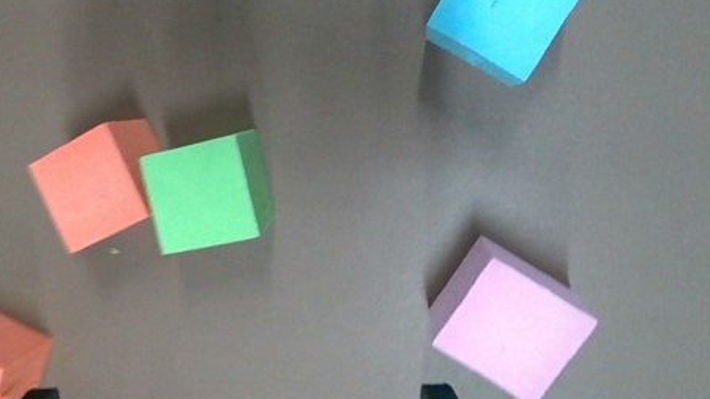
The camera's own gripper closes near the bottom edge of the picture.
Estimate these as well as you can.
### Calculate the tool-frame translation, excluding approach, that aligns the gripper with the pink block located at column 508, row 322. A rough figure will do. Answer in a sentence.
Aligning the claw with the pink block located at column 508, row 322 in the gripper frame takes 130 mm to the right and 37 mm down.

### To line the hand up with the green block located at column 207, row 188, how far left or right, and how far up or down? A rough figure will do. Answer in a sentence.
Pointing the fingers straight at the green block located at column 207, row 188 calls for a shift of 30 mm to the left and 28 mm up.

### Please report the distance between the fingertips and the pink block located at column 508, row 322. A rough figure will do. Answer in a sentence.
Measured at the fingertips, my distance to the pink block located at column 508, row 322 is 202 mm.

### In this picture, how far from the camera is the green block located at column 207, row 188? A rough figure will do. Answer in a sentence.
The image puts the green block located at column 207, row 188 at a depth of 348 mm.

